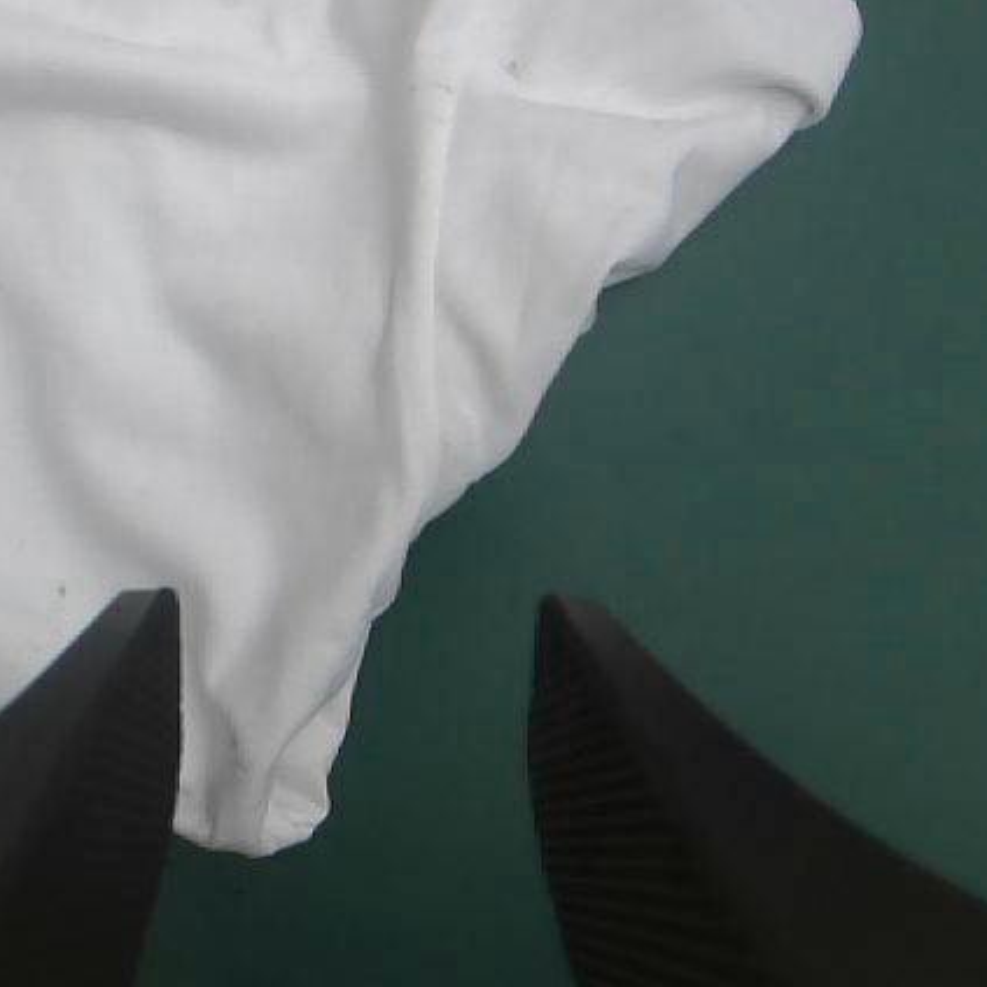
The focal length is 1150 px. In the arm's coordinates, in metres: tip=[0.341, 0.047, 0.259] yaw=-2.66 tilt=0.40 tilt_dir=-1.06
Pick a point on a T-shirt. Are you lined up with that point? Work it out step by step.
T-shirt: pixel (89, 234)
Where the gripper would land: (352, 524)
Offset right in the image ~ -0.070 m
Offset up in the image ~ 0.074 m
Image right, in the arm's axes = (cos(yaw), sin(yaw)) = (cos(-2.66), sin(-2.66)) = (-0.886, -0.463)
Image up, in the arm's axes = (-sin(yaw), cos(yaw)) = (0.463, -0.886)
Move = offset right * image right + offset up * image up = -0.070 * (-0.886, -0.463) + 0.074 * (0.463, -0.886) = (0.096, -0.033) m
Goal = tip + move = (0.341, 0.047) + (0.096, -0.033) = (0.437, 0.014) m
Length of the move = sqrt(0.096**2 + (-0.033)**2) = 0.102 m
Lined up (within 0.02 m)? 0.102 >= 0.02, so no
